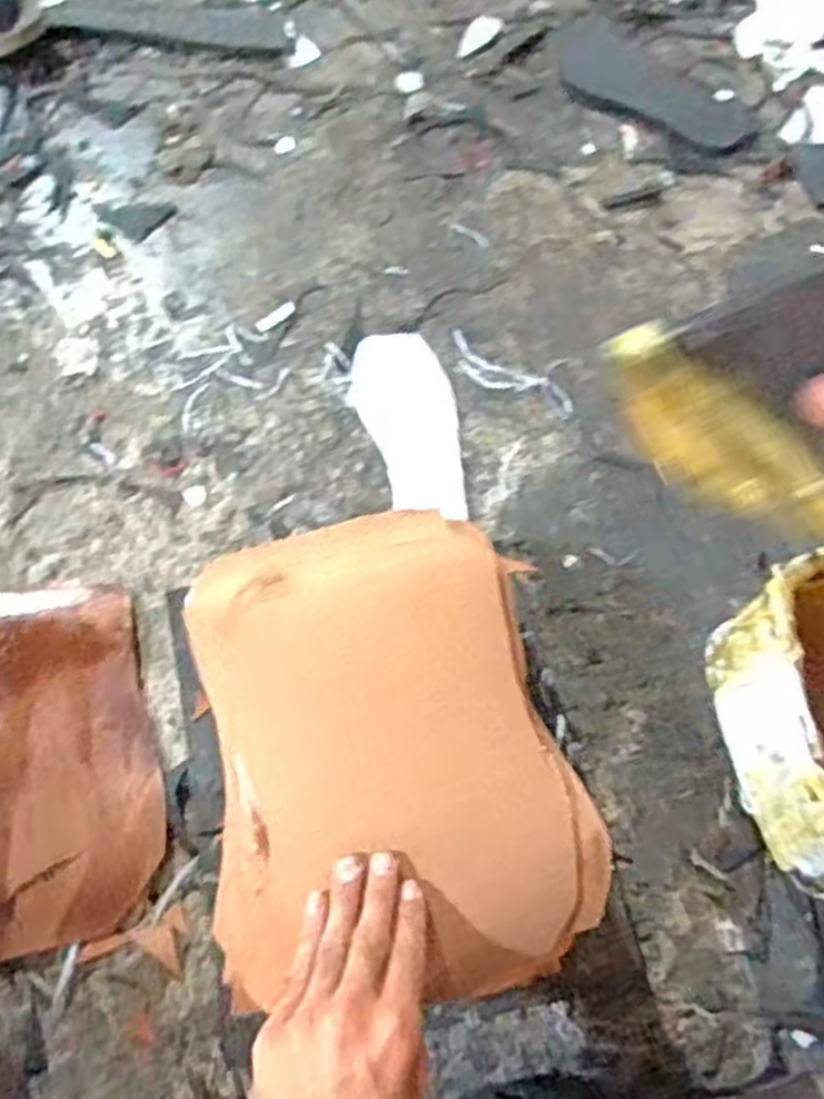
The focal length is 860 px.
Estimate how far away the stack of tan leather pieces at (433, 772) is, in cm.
50.7
